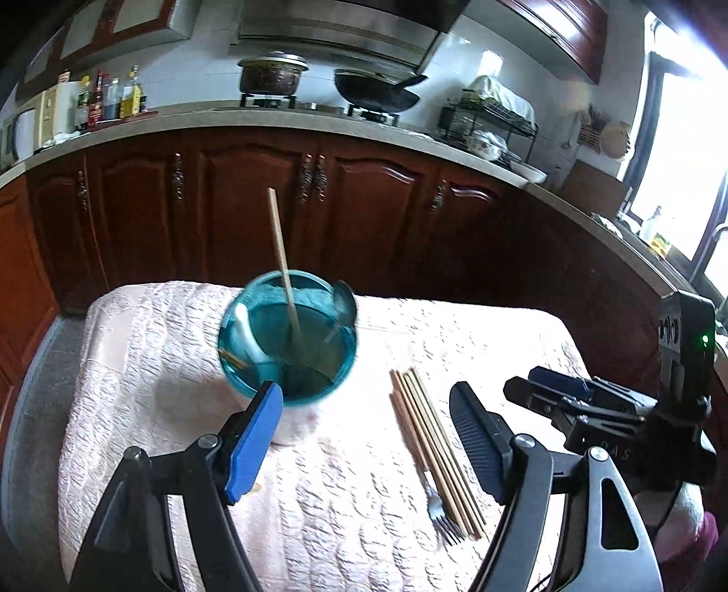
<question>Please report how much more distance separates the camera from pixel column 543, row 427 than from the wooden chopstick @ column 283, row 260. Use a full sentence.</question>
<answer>Along the optical axis, pixel column 543, row 427 lies beyond the wooden chopstick @ column 283, row 260 by 4 in.</answer>
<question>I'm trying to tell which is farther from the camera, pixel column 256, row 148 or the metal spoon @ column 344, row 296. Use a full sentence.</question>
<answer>Comparing the metal spoon @ column 344, row 296 and pixel column 256, row 148, the more distant object is pixel column 256, row 148.</answer>
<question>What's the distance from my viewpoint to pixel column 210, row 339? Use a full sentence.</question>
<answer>From the look of it, pixel column 210, row 339 is 12 in from the camera.</answer>
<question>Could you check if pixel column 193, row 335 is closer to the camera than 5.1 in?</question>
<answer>No.</answer>
